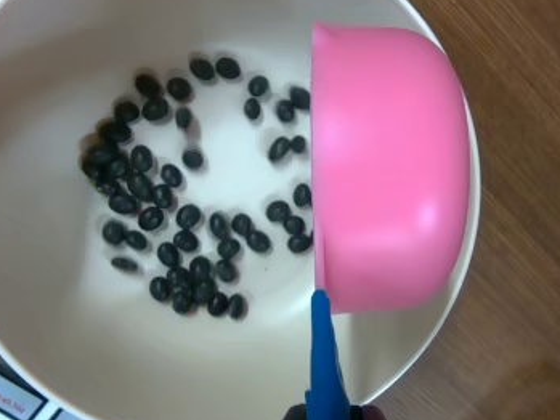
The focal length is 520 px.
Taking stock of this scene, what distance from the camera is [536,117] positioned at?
298 mm

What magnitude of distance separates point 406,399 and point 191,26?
0.735ft

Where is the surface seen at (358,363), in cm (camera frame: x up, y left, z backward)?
(-5.8, -3.0, -19.1)

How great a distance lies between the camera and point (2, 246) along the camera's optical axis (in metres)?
0.17

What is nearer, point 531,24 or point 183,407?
point 183,407

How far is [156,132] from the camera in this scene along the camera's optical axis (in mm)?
221

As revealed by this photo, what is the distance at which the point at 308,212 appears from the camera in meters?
0.23

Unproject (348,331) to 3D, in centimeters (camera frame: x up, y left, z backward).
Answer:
(-4.9, -2.8, -20.6)

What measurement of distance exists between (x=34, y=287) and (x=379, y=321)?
122 mm

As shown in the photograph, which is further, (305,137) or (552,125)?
(552,125)

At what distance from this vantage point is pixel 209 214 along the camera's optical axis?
226 mm

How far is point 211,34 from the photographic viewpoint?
0.20 meters

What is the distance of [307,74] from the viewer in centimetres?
21.6

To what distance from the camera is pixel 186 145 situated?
22.3cm

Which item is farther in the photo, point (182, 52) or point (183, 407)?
point (182, 52)

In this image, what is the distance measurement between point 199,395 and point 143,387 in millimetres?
20
